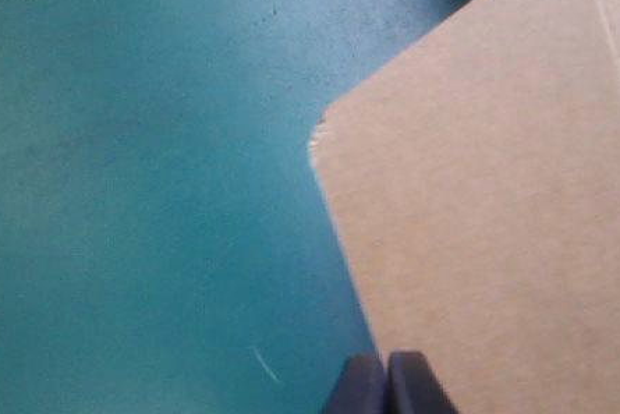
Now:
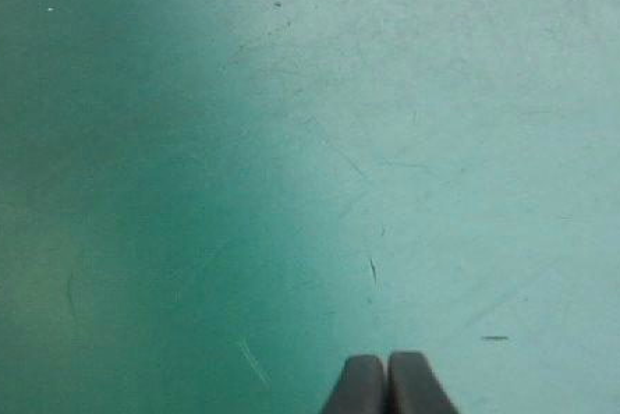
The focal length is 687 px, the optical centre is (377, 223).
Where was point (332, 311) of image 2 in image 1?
[333, 314]
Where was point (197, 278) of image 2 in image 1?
[204, 284]
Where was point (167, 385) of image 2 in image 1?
[186, 387]
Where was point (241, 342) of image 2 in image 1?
[251, 345]
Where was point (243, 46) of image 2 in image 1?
[230, 38]
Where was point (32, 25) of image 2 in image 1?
[11, 15]
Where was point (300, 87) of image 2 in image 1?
[290, 83]
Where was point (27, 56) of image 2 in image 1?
[10, 51]
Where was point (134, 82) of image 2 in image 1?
[123, 80]
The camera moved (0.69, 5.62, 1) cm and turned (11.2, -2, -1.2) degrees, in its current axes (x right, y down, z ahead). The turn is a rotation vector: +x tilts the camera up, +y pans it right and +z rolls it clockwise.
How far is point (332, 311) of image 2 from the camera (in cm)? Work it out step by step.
Match in image 1: (333, 314)
Lens distortion: small
Corrected for the turn = (333, 314) rotated by (-11.2, 2, 1.2) degrees = (352, 455)
Disparity in y = 455 - 311 = 144 px
Pixels from centre = 455 - 223 = 232 px
Depth = (focal length * move down - pixels from centre * move ahead) / disparity = (687 * 5.62 - 232 * 1) / 144 = (3860.94 - 232) / 144 = 3628.94 / 144 = 25.2 cm
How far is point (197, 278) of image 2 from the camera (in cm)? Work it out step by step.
Match in image 1: (204, 284)
Lens distortion: small
Corrected for the turn = (204, 284) rotated by (-11.2, 2, 1.2) degrees = (221, 419)
Disparity in y = 419 - 278 = 141 px
Pixels from centre = 419 - 223 = 196 px
Depth = (focal length * move down - pixels from centre * move ahead) / disparity = (687 * 5.62 - 196 * 1) / 141 = (3860.94 - 196) / 141 = 3664.94 / 141 = 26.0 cm
